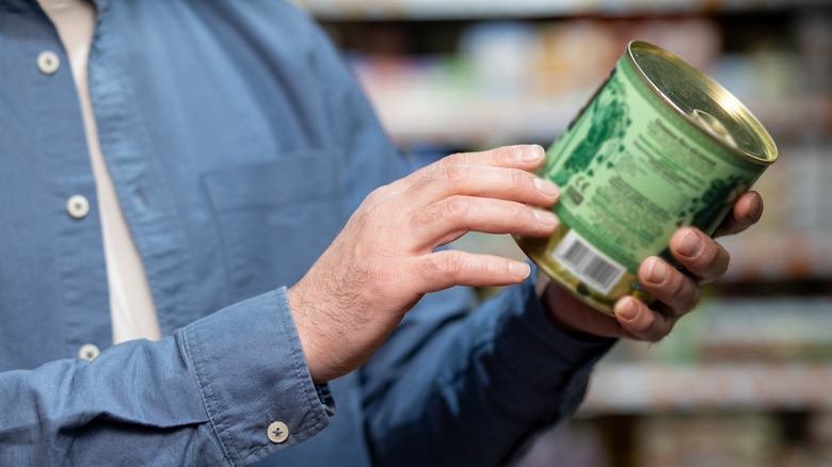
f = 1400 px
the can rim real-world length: 0.084 m
